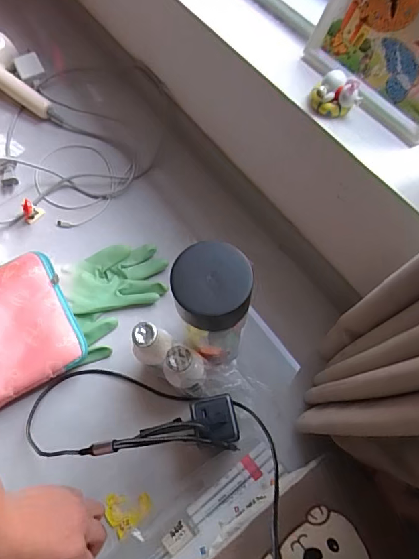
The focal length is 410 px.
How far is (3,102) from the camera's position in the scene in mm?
808

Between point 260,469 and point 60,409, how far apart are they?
0.960 feet

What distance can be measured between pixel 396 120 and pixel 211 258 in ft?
0.83

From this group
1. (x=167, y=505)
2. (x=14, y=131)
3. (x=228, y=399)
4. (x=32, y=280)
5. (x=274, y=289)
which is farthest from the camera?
(x=14, y=131)

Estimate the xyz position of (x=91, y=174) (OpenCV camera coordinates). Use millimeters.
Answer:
(-212, -188, 730)

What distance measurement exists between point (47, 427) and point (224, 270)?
1.210 ft

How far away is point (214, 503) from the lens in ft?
1.71

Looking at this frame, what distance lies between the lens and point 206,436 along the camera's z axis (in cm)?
43.8

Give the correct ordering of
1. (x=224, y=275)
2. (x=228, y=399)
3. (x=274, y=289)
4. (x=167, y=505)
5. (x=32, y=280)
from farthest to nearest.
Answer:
(x=274, y=289) → (x=32, y=280) → (x=167, y=505) → (x=228, y=399) → (x=224, y=275)

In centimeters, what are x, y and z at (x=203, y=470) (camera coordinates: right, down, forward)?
(-0.9, 25.6, 54.6)

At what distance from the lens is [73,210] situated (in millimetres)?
724

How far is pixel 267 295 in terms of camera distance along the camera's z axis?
2.301 feet

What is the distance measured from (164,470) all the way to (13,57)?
839 millimetres

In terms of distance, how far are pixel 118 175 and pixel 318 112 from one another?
1.338 feet

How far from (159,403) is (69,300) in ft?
0.69

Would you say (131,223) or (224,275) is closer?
(224,275)

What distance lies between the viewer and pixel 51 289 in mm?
619

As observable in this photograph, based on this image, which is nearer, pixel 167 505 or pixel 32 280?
pixel 167 505

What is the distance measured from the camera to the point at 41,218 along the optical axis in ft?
2.35

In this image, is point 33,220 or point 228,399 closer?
point 228,399

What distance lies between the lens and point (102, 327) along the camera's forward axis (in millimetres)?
625

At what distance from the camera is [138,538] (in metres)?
0.51

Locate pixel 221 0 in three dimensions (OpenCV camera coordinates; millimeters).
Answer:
(18, -436, 638)
